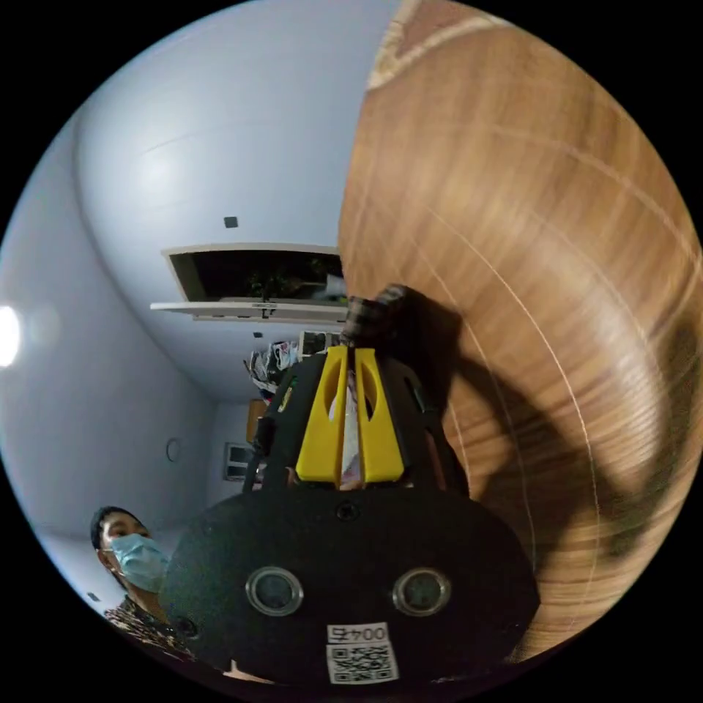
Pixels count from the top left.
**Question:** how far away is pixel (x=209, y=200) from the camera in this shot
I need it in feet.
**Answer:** 3.4

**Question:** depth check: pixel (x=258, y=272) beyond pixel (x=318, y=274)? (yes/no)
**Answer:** No

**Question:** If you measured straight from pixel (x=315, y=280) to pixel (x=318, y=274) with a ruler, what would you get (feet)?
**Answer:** 0.4

